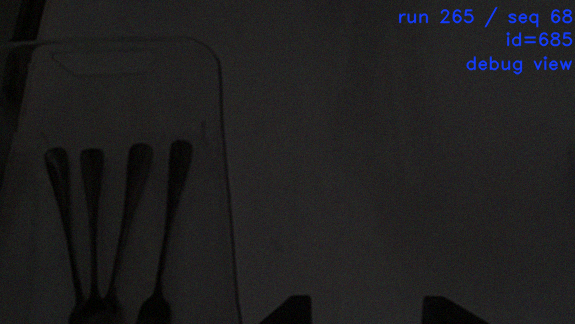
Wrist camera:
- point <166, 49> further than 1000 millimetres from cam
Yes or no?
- No.
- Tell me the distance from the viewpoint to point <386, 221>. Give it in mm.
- 484 millimetres.
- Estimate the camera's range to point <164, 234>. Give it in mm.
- 461 millimetres.
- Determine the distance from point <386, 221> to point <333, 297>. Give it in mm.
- 83 millimetres.
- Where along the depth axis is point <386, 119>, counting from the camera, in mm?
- 538 millimetres.
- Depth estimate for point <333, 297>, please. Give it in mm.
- 446 millimetres.
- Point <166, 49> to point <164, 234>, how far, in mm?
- 194 millimetres.
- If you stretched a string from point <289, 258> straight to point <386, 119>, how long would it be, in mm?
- 169 millimetres.
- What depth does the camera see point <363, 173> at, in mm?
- 507 millimetres.
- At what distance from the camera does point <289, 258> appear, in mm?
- 461 millimetres.
